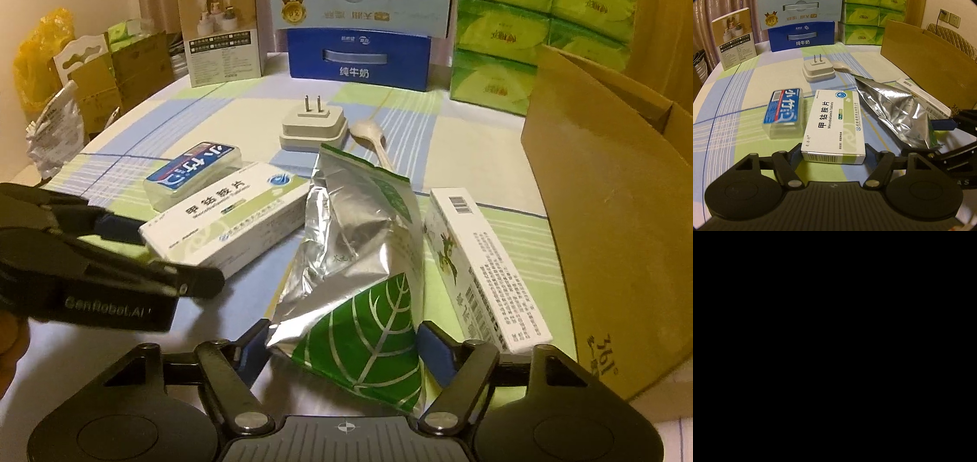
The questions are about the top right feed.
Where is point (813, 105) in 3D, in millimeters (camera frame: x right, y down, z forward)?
(-27, -11, 178)

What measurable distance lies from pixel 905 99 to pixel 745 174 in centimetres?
19.3

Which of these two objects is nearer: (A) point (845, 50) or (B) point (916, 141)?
(B) point (916, 141)

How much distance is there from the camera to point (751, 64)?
330 mm

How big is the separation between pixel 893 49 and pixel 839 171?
1.188 feet

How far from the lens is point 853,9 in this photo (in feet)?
1.11

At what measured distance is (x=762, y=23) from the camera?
0.30m

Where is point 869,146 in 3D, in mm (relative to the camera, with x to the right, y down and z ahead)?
(37, 35, 134)

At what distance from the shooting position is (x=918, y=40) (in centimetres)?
23.5

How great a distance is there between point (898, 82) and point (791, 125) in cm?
20.1

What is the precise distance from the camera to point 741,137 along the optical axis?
0.17 metres

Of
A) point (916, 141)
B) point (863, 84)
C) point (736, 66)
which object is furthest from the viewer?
point (736, 66)

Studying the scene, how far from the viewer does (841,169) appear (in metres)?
0.15

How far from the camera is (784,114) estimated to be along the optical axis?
16.9cm

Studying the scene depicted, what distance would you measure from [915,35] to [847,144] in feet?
1.00

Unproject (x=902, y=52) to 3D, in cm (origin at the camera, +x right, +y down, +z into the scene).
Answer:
(18.9, -16.7, 30.0)

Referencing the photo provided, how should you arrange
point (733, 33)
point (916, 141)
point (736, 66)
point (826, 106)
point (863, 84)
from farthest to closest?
point (736, 66), point (733, 33), point (863, 84), point (826, 106), point (916, 141)

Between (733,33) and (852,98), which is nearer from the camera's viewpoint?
(852,98)

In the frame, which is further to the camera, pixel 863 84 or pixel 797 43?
pixel 797 43

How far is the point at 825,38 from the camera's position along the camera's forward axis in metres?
0.41

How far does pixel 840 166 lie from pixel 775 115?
0.352 ft

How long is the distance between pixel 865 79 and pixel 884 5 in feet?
1.29

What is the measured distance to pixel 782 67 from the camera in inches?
12.20
